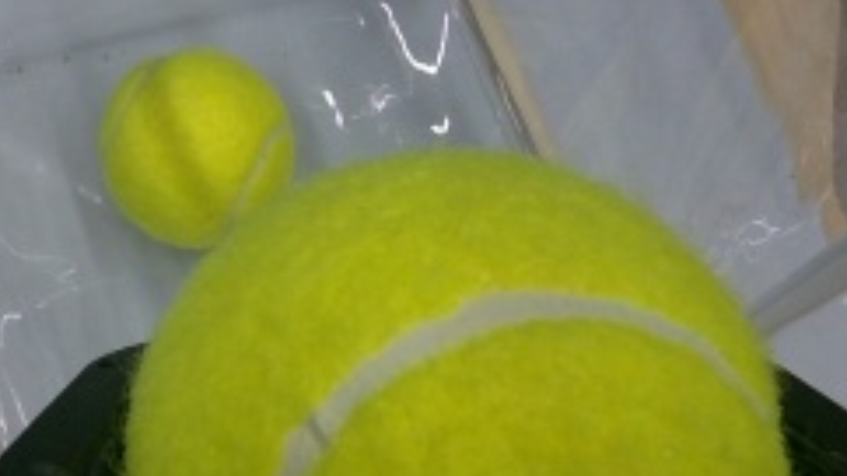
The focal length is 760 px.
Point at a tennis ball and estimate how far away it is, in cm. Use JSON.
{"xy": [197, 127], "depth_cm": 23.8}
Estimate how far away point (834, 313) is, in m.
0.321
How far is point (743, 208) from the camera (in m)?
0.326
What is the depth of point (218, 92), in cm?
24.1
